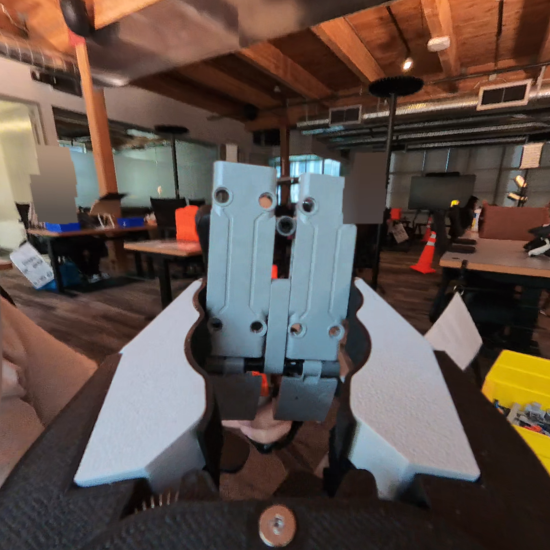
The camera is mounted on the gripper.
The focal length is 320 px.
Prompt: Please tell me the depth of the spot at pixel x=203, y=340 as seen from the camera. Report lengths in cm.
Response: 10.6 centimeters.

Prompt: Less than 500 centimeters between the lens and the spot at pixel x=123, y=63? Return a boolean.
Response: True

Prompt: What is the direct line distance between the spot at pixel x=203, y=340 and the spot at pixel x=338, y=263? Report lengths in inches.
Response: 2.3 inches.

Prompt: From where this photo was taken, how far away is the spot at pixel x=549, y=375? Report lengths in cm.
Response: 44.2 centimeters.

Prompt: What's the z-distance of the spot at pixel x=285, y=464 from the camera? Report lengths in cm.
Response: 121.9 centimeters.

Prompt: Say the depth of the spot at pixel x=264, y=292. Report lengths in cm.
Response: 12.2 centimeters.

